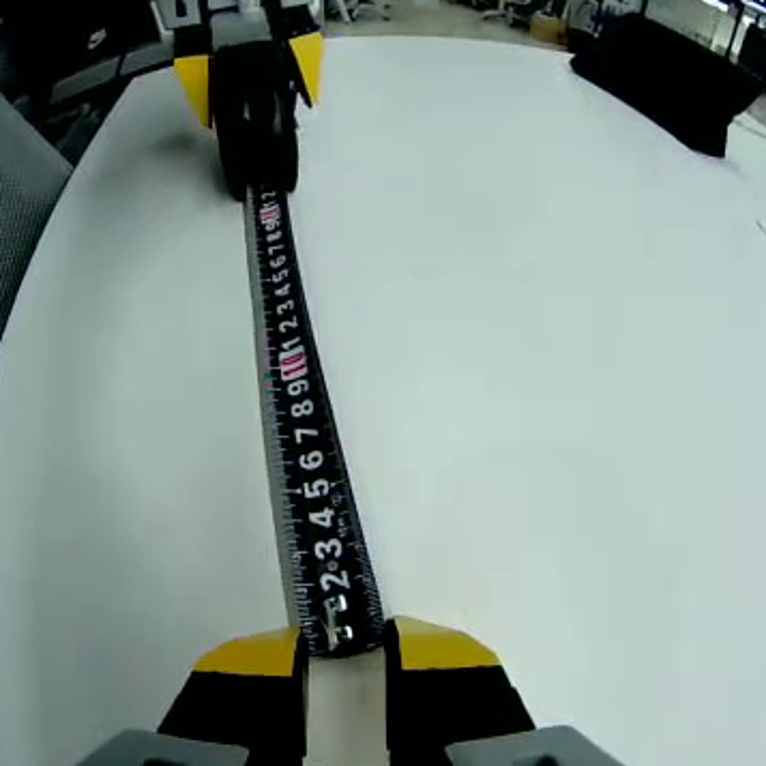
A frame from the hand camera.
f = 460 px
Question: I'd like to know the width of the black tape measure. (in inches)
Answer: 0.9 inches

